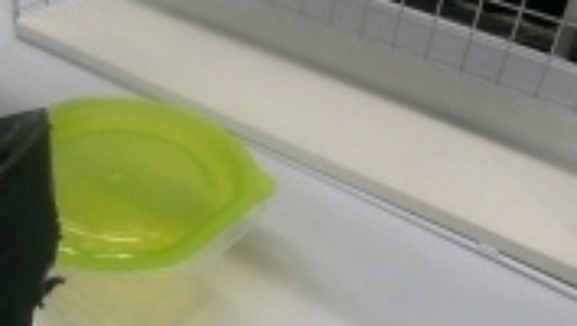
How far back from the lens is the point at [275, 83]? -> 0.437 m
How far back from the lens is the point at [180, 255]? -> 0.234 m
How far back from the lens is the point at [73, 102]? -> 0.296 m
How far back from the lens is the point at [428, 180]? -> 0.372 m
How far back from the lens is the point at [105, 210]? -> 0.252 m
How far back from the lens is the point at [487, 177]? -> 0.380 m
